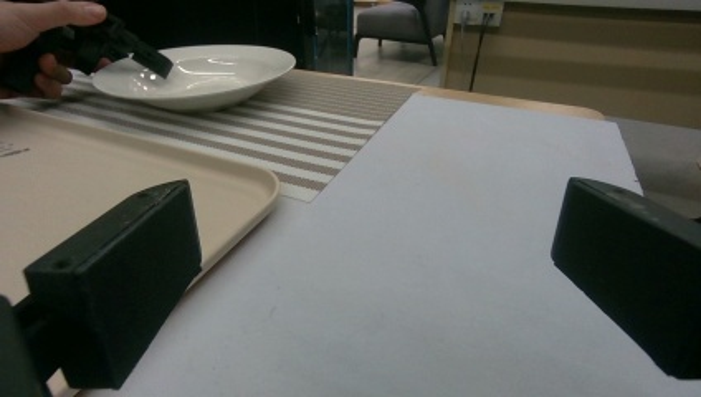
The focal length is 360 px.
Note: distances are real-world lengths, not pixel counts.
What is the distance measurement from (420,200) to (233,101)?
236 millimetres

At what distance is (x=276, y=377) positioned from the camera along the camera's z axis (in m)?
0.145

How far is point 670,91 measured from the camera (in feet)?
4.061

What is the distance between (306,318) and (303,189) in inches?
4.38

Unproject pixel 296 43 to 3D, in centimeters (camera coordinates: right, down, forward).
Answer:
(-23.1, -66.9, 155.5)

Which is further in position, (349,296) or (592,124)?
(592,124)

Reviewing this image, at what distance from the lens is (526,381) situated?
0.142m

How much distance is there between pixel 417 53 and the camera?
12.172ft

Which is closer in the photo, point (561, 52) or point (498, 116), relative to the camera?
point (498, 116)

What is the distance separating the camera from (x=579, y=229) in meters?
0.084

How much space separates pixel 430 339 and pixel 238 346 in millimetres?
84

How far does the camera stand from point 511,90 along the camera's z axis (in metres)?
1.440

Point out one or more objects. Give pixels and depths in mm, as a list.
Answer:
- white deep plate [199, 70]: 466 mm
- beige tray [81, 181]: 264 mm

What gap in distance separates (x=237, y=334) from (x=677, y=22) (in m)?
1.591

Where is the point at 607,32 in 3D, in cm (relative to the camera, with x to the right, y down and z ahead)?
(88.4, -57.0, 122.4)

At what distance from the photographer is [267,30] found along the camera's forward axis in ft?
4.707

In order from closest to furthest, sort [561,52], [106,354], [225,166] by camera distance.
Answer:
[106,354] < [225,166] < [561,52]

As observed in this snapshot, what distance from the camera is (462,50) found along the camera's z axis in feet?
4.741
